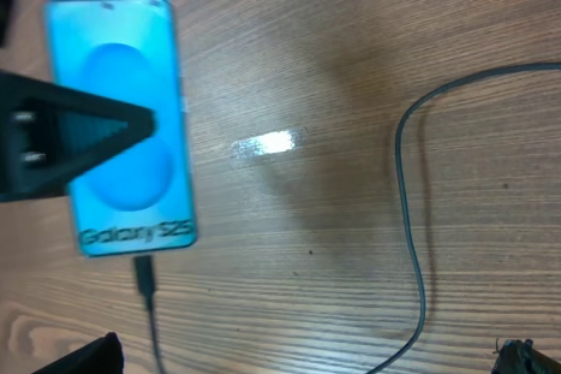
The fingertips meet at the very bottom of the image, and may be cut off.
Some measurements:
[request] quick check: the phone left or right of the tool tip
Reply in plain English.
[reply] Left for the phone.
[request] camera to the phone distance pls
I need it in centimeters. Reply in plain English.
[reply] Approximately 21.5 centimeters.
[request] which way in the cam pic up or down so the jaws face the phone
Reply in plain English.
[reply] Go up.
